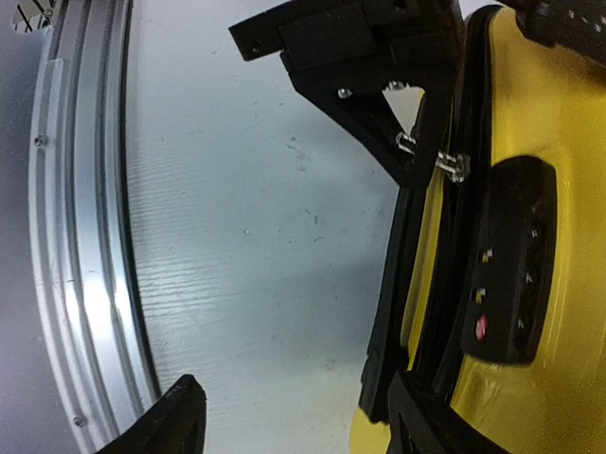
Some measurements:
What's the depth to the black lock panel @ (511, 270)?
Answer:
About 10.4 cm.
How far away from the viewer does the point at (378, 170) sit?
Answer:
About 27.2 cm.
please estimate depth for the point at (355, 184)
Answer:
About 26.8 cm.
